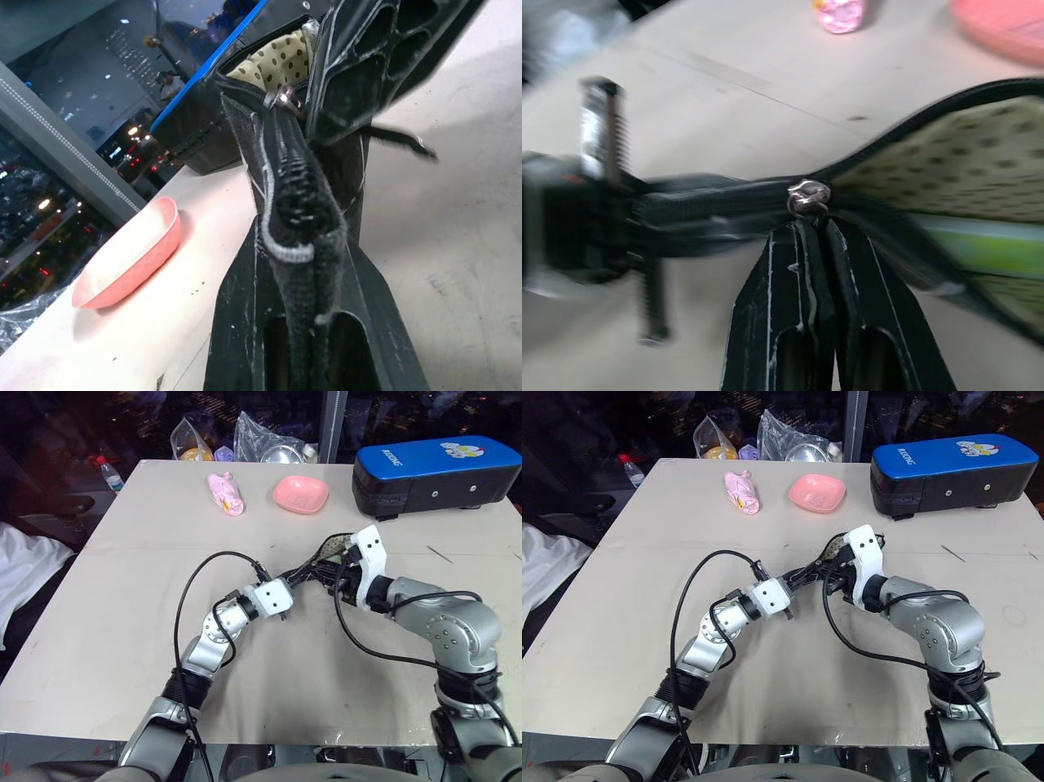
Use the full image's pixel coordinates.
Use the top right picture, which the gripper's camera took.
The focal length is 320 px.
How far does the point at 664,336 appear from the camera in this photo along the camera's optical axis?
0.153 meters

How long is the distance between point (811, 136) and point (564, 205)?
0.194 m

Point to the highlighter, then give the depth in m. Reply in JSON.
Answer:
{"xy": [979, 248], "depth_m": 0.099}

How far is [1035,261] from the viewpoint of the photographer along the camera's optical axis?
0.324 feet

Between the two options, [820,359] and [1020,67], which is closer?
[820,359]

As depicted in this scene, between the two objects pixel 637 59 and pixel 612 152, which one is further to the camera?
pixel 637 59

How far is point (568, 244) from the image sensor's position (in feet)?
0.357

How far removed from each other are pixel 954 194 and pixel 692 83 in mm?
327

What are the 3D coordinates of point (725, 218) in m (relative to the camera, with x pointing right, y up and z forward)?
(-0.017, -0.007, 0.101)

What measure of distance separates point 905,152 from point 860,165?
0.041 feet

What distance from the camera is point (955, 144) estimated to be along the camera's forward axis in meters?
0.076

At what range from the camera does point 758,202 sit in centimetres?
9.7

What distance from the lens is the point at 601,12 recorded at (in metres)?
0.797

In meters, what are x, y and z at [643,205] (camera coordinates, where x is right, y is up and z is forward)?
(-0.048, -0.004, 0.114)

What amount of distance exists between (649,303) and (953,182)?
0.135 m

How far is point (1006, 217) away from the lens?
98 mm

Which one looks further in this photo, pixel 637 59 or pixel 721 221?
pixel 637 59

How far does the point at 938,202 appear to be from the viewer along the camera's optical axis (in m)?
0.094
